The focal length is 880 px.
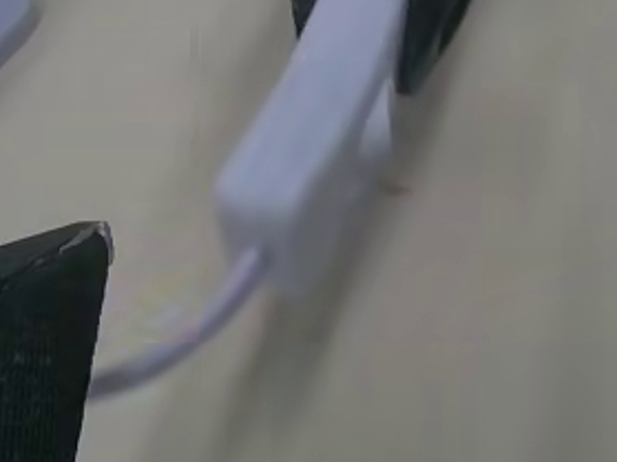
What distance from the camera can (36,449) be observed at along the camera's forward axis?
8.2 centimetres

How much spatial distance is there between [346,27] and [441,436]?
102 millimetres

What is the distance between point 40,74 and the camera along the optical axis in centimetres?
28.0

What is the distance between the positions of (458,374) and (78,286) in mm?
124

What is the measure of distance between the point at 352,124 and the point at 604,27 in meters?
0.167

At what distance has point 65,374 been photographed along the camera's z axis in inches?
3.56

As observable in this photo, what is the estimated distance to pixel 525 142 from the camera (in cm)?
23.5

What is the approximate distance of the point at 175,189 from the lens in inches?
9.61

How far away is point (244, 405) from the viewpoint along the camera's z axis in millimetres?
204

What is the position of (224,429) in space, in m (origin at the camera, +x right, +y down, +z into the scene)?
(-0.019, 0.045, 0.201)

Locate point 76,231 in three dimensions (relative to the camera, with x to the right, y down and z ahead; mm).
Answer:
(-26, 0, 98)

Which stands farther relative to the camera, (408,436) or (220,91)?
(220,91)

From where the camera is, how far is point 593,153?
230 mm

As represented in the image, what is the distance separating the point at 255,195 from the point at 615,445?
0.377ft

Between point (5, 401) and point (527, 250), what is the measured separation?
0.162m

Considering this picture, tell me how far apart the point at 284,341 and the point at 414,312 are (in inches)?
1.26

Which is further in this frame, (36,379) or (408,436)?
(408,436)

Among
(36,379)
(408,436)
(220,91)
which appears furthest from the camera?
(220,91)

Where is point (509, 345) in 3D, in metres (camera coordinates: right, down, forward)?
(0.046, 0.026, 0.202)

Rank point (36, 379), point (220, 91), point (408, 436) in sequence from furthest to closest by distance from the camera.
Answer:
point (220, 91) > point (408, 436) > point (36, 379)

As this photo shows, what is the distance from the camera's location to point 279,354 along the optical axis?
0.688ft

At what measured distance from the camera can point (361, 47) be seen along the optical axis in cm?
12.5
